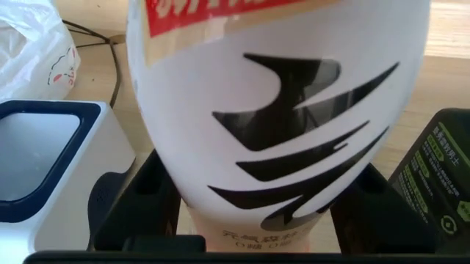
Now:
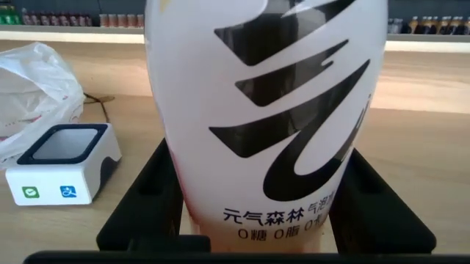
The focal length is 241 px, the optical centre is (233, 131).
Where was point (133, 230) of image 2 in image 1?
on the gripper
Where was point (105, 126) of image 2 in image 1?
[96, 109]
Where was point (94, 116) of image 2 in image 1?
[101, 68]
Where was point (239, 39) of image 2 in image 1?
moved
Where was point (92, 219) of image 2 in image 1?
out of view
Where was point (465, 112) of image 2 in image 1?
out of view
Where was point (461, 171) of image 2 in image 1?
out of view
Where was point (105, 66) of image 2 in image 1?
out of view
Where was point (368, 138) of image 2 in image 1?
out of view
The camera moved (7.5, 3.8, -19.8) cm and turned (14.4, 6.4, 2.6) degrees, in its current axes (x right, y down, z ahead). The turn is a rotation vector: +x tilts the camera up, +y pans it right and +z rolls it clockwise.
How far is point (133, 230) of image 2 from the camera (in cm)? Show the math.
In image 1: it moves with the camera, so can't triangulate
Depth by eye: about 6.7 cm
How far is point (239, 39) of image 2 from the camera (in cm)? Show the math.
In image 1: it moved, so can't triangulate
Depth by eye: about 5.1 cm
